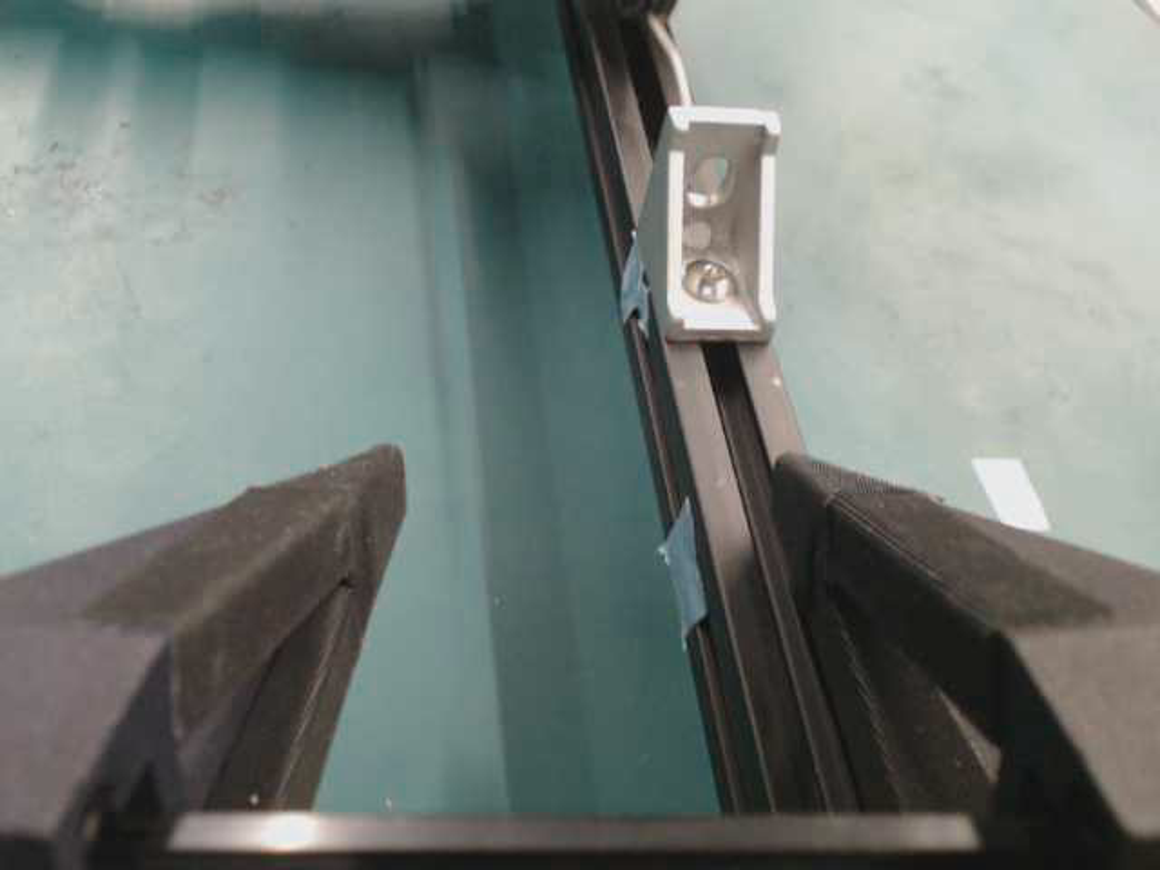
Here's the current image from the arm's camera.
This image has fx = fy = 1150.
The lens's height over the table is 16.8 cm.
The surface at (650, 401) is 2.4 cm above the table.
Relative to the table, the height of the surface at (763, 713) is 3.5 cm.
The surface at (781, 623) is 3.4 cm above the table.
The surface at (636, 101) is 3.1 cm above the table.
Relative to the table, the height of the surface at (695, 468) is 3.6 cm.
